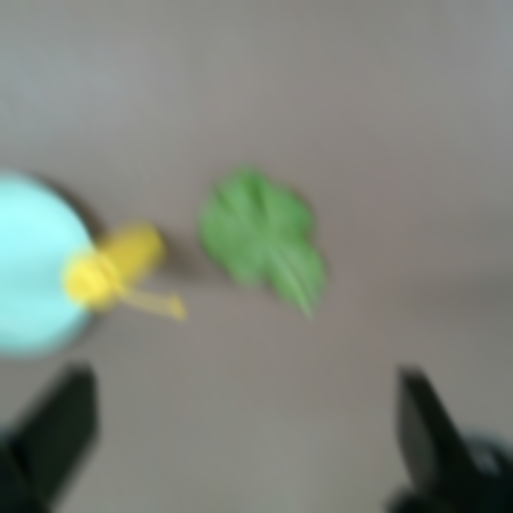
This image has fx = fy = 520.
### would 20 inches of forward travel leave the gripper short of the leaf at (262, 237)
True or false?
false

